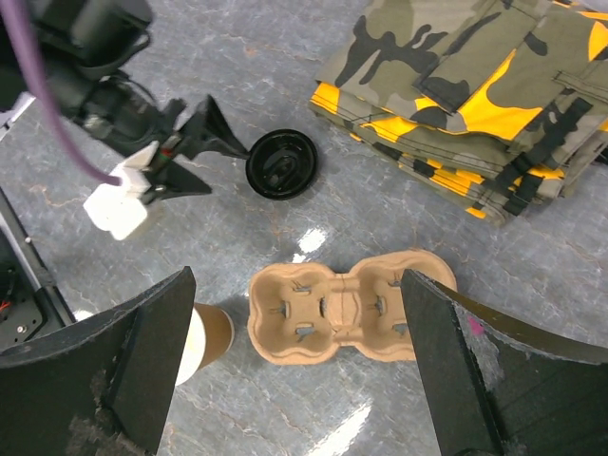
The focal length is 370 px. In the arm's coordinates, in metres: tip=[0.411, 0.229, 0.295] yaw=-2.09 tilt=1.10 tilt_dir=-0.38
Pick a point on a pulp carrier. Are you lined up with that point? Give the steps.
Pulp carrier: pixel (347, 304)
Spot straight below the gripper: (361, 299)
Gap right in the picture ≈ -0.014 m
Gap up in the picture ≈ -0.006 m
Picture right, in the arm's axes = (cos(yaw), sin(yaw)) = (cos(-2.09), sin(-2.09)) = (-0.496, -0.868)
Picture up, in the arm's axes = (-sin(yaw), cos(yaw)) = (0.868, -0.496)
Move = gap right · picture right + gap up · picture up = -0.014 · (-0.496, -0.868) + (-0.006) · (0.868, -0.496) = (0.002, 0.015) m
New position = tip + move = (0.411, 0.229) + (0.002, 0.015) = (0.413, 0.244) m
Length of the move = √(0.002² + 0.015²) = 0.015 m
Lined up (within 0.02 m)? 0.015 < 0.02, so yes
